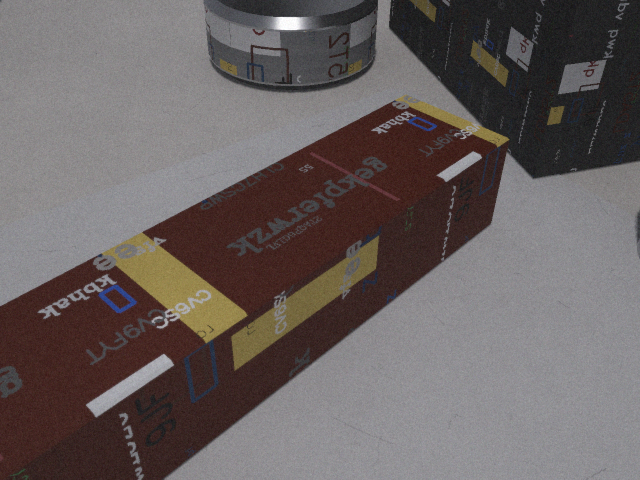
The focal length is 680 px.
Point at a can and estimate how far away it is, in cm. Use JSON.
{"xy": [291, 40], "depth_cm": 30.3}
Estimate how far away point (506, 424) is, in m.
0.178
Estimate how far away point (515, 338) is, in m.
0.202
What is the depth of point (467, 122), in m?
0.228
